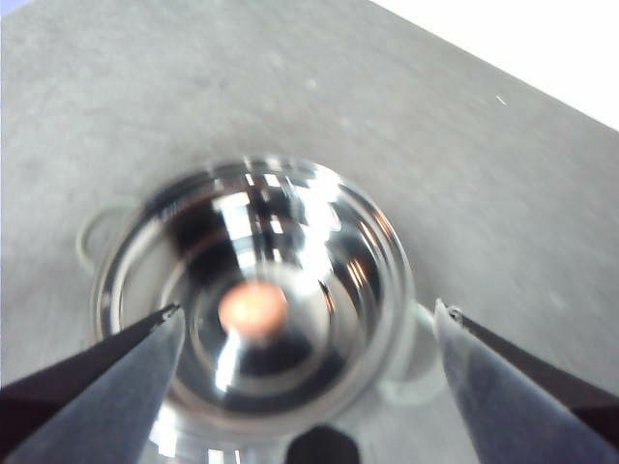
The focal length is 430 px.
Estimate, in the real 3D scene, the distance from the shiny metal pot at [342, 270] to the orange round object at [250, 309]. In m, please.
0.094 m
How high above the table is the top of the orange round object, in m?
0.095 m
